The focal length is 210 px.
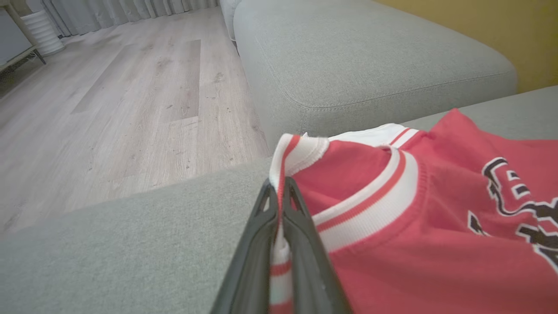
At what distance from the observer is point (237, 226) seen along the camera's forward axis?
18.8 centimetres

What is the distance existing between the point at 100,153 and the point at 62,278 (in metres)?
0.89

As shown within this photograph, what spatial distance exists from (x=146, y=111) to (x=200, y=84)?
0.33 metres

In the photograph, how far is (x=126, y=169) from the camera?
782 millimetres

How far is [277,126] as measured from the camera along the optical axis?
0.45 metres

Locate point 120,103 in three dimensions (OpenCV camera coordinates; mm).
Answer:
(-859, -349, 1129)

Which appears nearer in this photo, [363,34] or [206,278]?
[206,278]

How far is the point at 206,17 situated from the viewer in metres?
2.24

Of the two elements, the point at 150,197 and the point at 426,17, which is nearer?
the point at 150,197

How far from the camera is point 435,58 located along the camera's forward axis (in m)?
0.43

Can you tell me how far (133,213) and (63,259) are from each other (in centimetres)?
6.7

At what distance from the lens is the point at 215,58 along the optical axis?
1438 millimetres

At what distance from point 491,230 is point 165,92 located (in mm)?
1366

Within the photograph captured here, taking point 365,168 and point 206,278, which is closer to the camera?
point 365,168

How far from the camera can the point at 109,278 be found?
0.17 metres

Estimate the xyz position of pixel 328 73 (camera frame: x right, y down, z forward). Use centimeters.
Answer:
(9.7, -18.6, 42.0)

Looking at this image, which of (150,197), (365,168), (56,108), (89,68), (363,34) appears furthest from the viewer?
(89,68)

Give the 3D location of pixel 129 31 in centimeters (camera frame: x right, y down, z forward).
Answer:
(-159.1, -144.2, 217.5)

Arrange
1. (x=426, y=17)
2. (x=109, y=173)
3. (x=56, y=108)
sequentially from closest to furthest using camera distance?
(x=426, y=17) → (x=109, y=173) → (x=56, y=108)

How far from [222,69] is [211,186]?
1.27 meters

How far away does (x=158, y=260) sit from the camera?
173 millimetres

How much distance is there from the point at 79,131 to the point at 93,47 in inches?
61.07

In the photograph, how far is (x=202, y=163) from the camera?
2.534 ft
